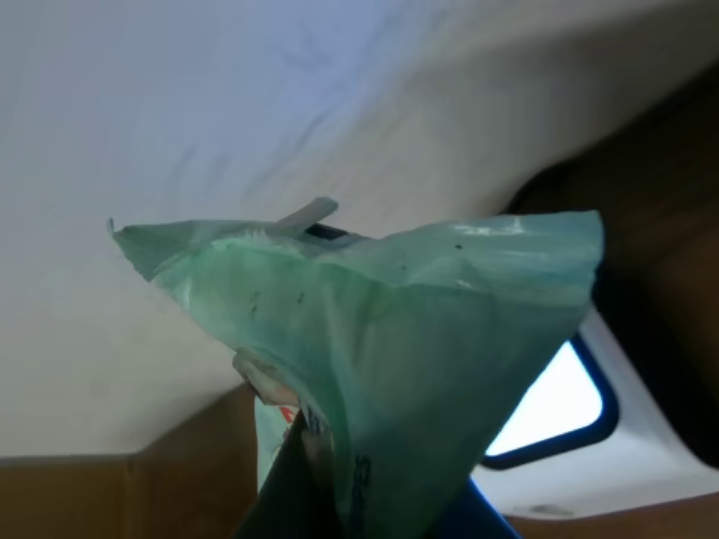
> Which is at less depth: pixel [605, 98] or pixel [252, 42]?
Pixel [252, 42] is nearer.
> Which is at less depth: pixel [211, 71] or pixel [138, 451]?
Pixel [211, 71] is nearer.
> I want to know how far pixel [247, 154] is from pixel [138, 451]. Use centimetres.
It comes to 73.2 cm.
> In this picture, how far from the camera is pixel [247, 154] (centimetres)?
The depth is 21.2 cm.
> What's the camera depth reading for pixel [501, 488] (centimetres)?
19.4 cm.
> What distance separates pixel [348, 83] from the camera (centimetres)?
Roughly 18.5 cm from the viewpoint.
